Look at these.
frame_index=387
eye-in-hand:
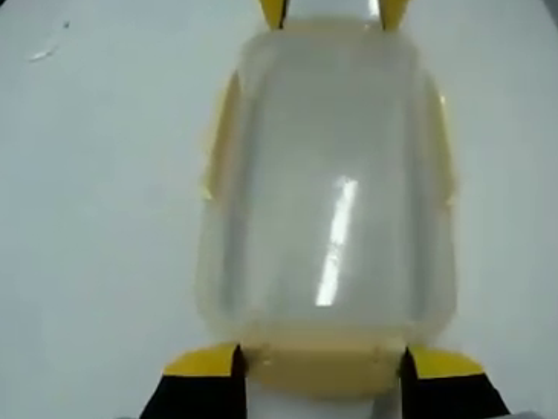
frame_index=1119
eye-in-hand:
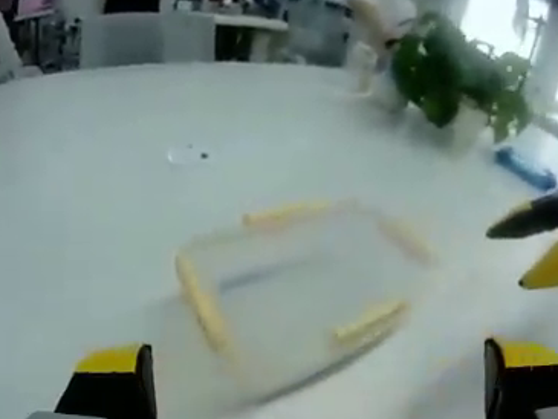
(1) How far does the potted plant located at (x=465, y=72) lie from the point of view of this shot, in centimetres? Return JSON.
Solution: {"value_cm": 55.2}
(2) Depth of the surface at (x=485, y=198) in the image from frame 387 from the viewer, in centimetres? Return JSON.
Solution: {"value_cm": 16.4}
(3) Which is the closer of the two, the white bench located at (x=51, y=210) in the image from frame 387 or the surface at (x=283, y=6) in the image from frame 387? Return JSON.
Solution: {"value": "surface at (x=283, y=6) in the image from frame 387"}
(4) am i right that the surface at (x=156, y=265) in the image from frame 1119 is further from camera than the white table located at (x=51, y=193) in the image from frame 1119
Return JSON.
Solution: {"value": false}
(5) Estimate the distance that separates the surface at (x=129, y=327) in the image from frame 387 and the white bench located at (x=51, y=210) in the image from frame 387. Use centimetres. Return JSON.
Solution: {"value_cm": 11.7}
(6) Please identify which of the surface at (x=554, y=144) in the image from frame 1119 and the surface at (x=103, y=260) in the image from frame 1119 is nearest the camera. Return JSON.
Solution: {"value": "surface at (x=103, y=260) in the image from frame 1119"}
